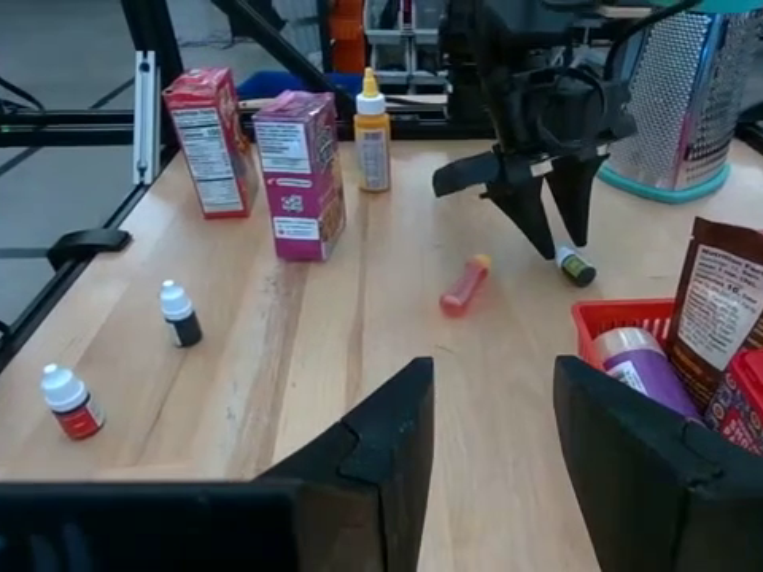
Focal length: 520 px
Would shifting the gripper slightly rightward, as seen by the camera, bring it nearer to the white cap seen at (64,388)?

no

Which way, right or left, should the robot turn its wrist to bring the white cap seen at (64,388) to the middle of the picture?

left

